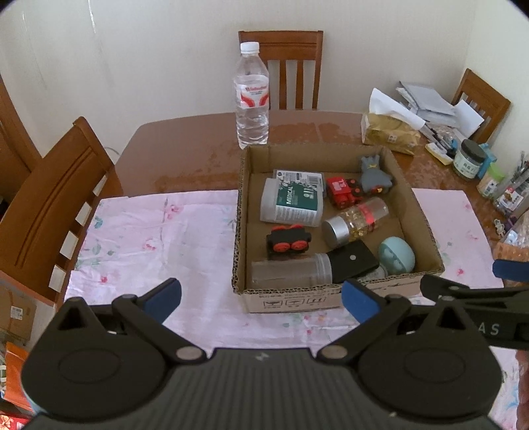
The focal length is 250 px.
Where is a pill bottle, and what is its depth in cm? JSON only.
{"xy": [357, 220], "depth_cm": 30.3}
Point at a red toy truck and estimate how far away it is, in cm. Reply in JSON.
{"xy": [342, 192], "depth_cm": 36.0}
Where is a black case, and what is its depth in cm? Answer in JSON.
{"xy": [353, 264], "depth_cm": 29.4}
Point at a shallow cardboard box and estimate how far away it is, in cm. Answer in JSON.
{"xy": [291, 301], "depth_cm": 25.7}
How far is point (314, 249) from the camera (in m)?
0.330
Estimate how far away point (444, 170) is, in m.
0.453
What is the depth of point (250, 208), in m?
0.378
